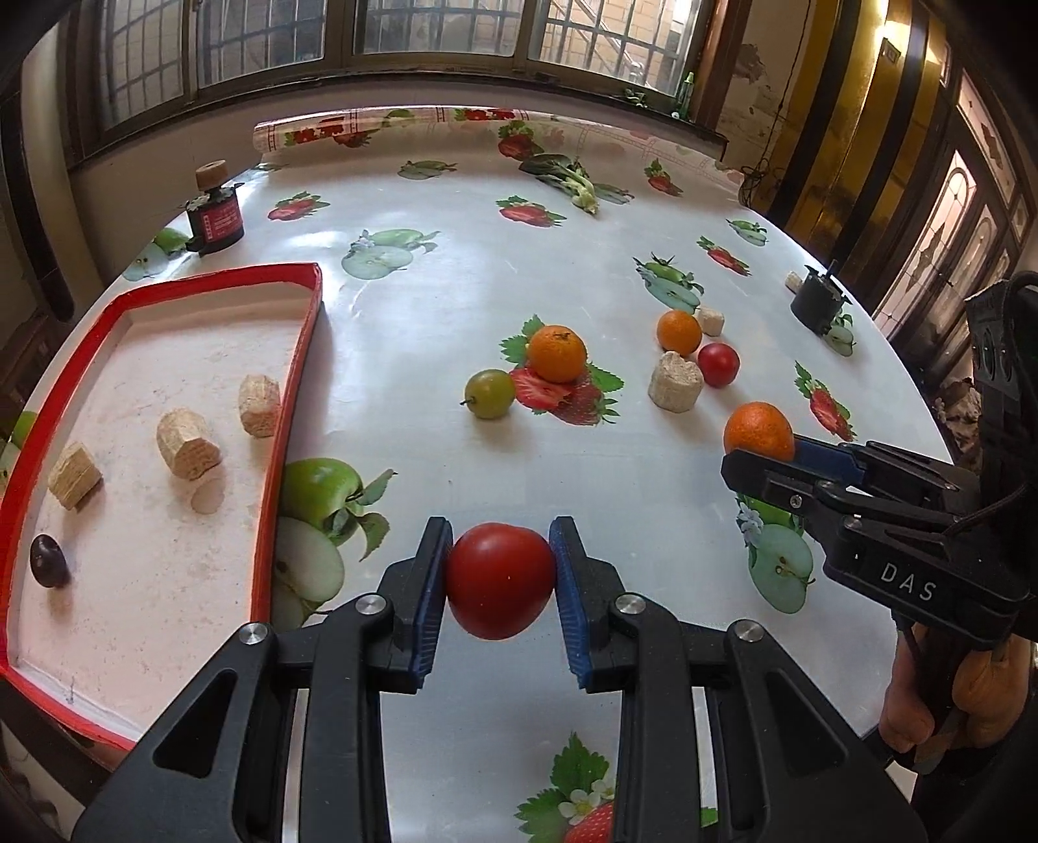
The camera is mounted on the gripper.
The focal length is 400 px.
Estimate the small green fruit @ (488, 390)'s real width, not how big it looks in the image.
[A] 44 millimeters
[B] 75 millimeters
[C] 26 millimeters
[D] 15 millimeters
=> C
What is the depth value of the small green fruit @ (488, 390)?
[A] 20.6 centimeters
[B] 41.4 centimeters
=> A
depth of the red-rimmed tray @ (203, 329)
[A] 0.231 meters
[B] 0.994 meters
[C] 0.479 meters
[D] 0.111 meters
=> A
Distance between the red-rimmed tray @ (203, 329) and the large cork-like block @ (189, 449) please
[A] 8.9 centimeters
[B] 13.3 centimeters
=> B
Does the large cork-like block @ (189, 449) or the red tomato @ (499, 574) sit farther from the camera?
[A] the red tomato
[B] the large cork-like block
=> B
